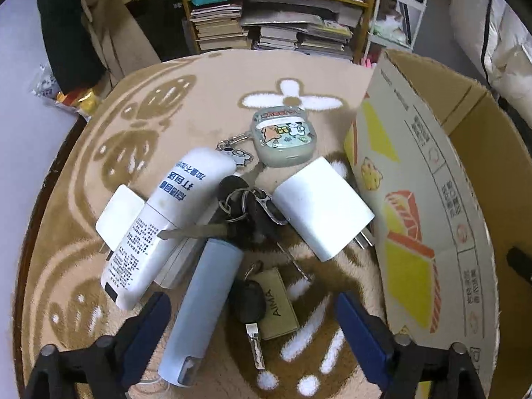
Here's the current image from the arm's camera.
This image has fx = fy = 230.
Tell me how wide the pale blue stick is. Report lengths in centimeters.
2.7 centimetres
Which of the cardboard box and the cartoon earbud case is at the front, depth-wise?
the cardboard box
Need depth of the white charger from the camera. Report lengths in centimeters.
15.0 centimetres
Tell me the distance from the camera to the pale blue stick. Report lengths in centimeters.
13.9 centimetres
